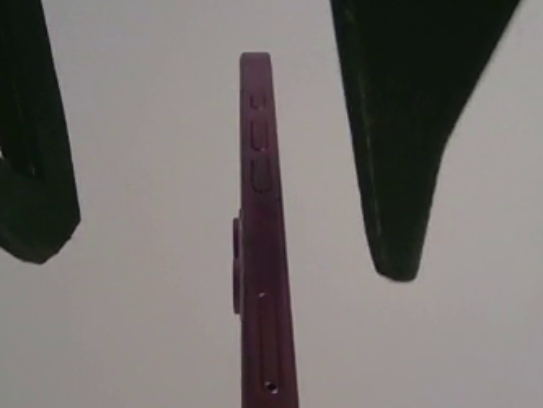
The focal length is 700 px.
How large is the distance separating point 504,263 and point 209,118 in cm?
25.3

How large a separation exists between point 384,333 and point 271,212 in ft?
1.40

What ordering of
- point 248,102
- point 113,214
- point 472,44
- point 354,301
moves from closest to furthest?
point 472,44 < point 248,102 < point 113,214 < point 354,301

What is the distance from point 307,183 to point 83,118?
6.36 inches

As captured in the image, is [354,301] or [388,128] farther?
[354,301]

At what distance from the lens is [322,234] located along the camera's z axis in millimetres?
517

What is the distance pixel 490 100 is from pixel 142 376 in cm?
32.8

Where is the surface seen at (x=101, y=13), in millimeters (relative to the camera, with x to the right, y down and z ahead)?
(-112, -124, 479)

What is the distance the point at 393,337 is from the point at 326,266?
0.256 ft

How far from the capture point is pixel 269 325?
4.03 inches

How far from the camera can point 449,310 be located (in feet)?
1.77

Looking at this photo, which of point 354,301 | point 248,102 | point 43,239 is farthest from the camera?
point 354,301

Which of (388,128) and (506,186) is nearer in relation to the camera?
(388,128)

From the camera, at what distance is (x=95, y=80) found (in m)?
0.48

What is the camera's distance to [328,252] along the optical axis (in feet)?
1.70

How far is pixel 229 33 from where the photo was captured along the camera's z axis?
0.49 meters

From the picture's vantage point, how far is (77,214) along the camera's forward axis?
0.14 metres

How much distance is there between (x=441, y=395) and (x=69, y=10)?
0.39 metres

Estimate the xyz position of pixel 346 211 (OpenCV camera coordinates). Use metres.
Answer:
(0.055, 0.006, 0.519)

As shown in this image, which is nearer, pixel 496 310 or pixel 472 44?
pixel 472 44

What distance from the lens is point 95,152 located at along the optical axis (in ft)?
1.59

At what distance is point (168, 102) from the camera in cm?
49.1

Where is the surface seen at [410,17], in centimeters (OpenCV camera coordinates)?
(1.3, -1.7, 6.9)
